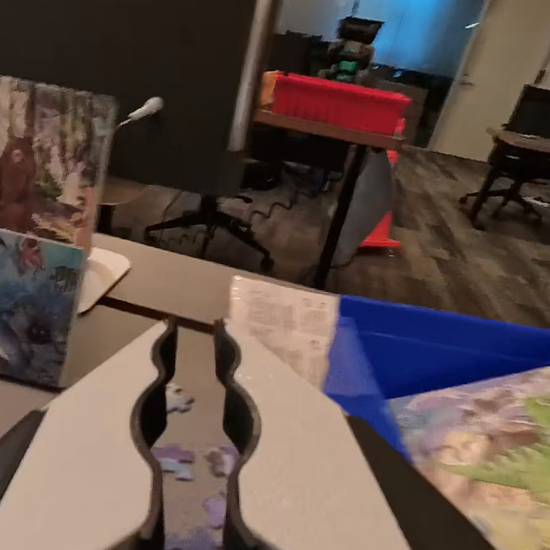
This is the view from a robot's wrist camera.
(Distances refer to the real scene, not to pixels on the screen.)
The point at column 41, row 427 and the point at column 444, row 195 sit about 528 cm from each other.
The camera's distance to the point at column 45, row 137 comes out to 34 cm.
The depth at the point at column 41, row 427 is 8 cm.
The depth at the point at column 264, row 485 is 7 cm.
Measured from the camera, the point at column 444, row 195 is 506 cm away.
